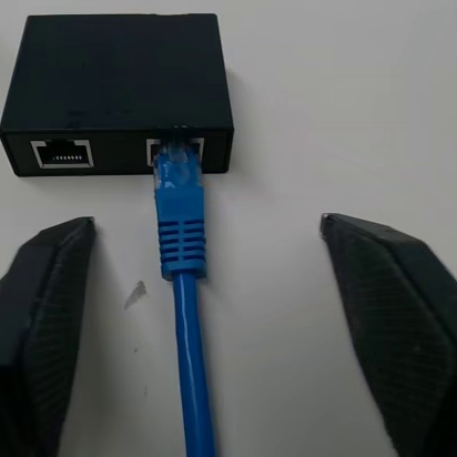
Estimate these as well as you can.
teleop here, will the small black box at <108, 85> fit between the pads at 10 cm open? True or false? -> True
